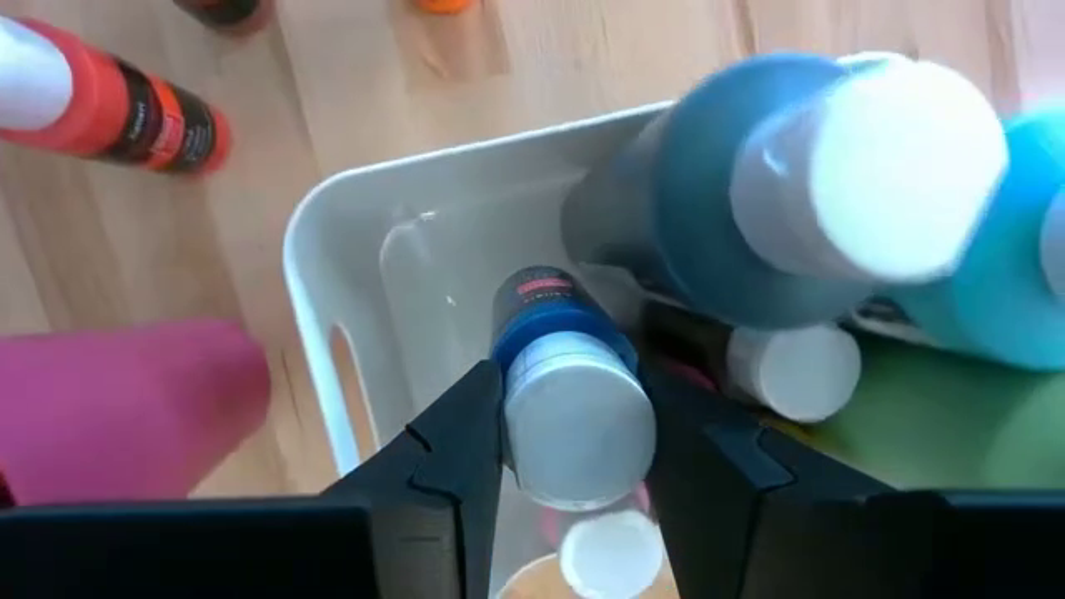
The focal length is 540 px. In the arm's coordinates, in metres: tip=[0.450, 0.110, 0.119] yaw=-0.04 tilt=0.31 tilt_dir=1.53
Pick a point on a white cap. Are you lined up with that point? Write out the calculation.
White cap: at (574, 400)
Going straight down, the gripper lands at: (582, 386)
Offset right in the picture ≈ -0.003 m
Offset up in the picture ≈ 0.002 m
Picture right, in the arm's axes = (cos(yaw), sin(yaw)) = (cos(-0.04), sin(-0.04)) = (0.999, -0.040)
Picture up, in the arm's axes = (-sin(yaw), cos(yaw)) = (0.040, 0.999)
Move = offset right × picture right + offset up × picture up = -0.003 × (0.999, -0.040) + 0.002 × (0.040, 0.999) = (-0.003, 0.002) m
New position = tip + move = (0.450, 0.110) + (-0.003, 0.002) = (0.447, 0.112) m
Distance to move = √((-0.003)² + 0.002²) = 0.004 m
Lined up (within 0.02 m)? 0.004 < 0.02, so yes
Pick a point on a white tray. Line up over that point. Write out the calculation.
White tray: at (333, 265)
Going straight down, the gripper lands at: (582, 386)
Offset right in the picture ≈ -0.073 m
Offset up in the picture ≈ 0.023 m
Picture right, in the arm's axes = (cos(yaw), sin(yaw)) = (cos(-0.04), sin(-0.04)) = (0.999, -0.040)
Picture up, in the arm's axes = (-sin(yaw), cos(yaw)) = (0.040, 0.999)
Move = offset right × picture right + offset up × picture up = -0.073 × (0.999, -0.040) + 0.023 × (0.040, 0.999) = (-0.072, 0.026) m
New position = tip + move = (0.450, 0.110) + (-0.072, 0.026) = (0.378, 0.136) m
Distance to move = √((-0.072)² + 0.026²) = 0.077 m
Lined up before the move (within 0.02 m)? 0.077 ≥ 0.02, so no
